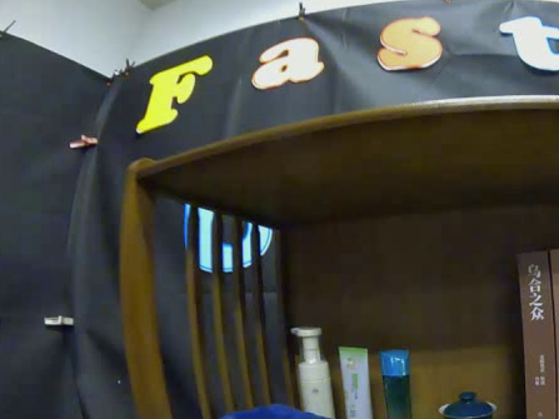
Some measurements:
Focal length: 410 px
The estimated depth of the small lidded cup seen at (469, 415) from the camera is 38.4 cm.
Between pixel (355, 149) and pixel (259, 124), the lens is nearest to pixel (355, 149).
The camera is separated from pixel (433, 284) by 56.5 cm.
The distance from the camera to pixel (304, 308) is 64.4 cm.
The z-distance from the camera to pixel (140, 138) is 138.4 cm.
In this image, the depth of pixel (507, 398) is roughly 46.1 cm.
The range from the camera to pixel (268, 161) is 39.6 cm.
